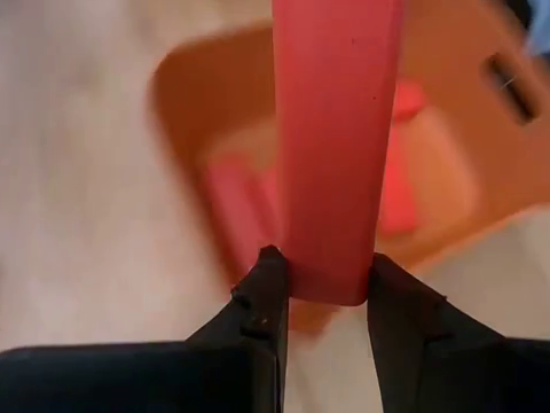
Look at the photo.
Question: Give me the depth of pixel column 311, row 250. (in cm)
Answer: Looks like 8.7 centimetres.

